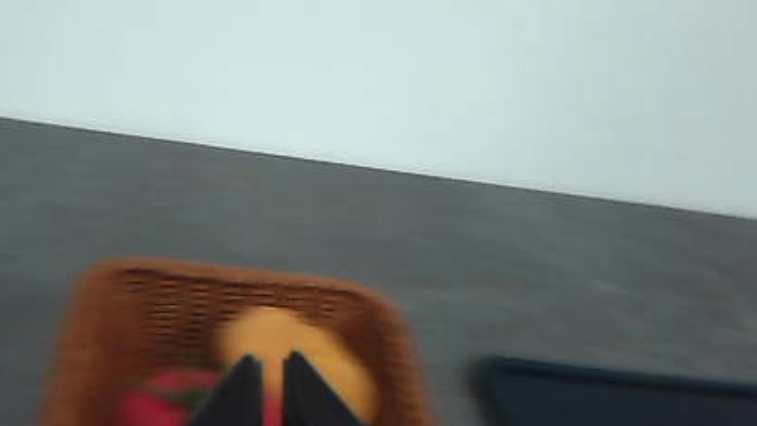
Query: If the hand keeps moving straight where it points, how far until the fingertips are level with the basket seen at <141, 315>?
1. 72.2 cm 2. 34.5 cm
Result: 2
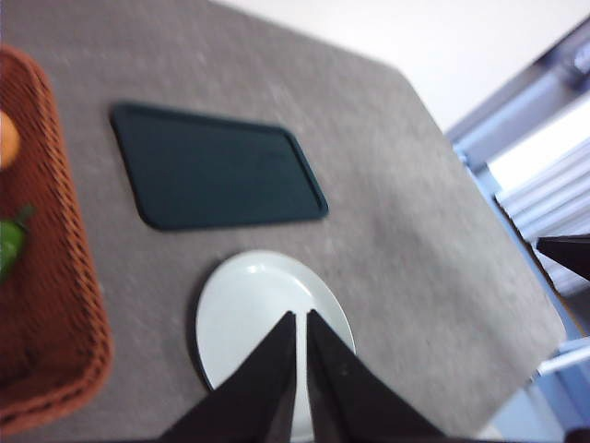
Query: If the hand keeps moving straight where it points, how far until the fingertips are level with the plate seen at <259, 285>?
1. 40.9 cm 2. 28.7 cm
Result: 2
